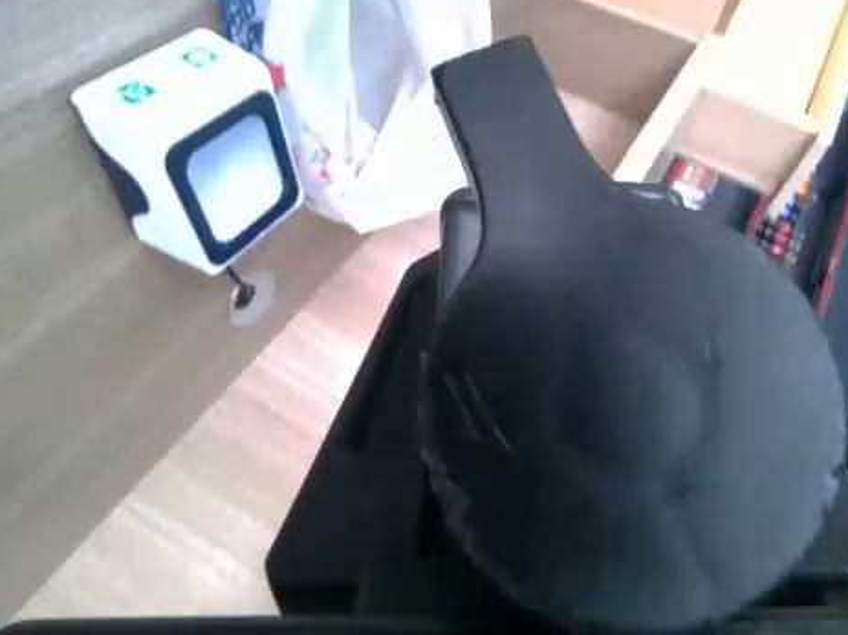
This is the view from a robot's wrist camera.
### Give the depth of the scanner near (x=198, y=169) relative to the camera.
34.0 cm.

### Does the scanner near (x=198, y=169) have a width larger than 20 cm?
No.

